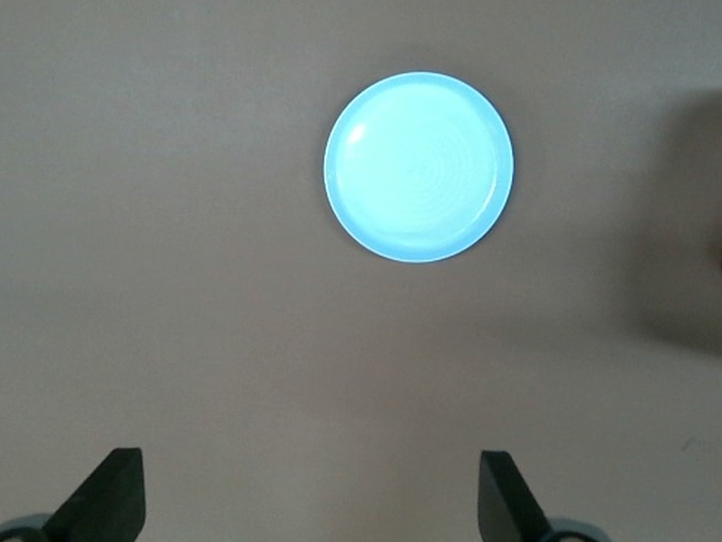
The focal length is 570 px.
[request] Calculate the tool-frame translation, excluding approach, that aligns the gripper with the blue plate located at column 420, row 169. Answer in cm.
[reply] It's 8.4 centimeters to the right and 12.5 centimeters up.
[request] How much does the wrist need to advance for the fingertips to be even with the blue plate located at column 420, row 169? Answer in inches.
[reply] About 16.7 inches along the axis.
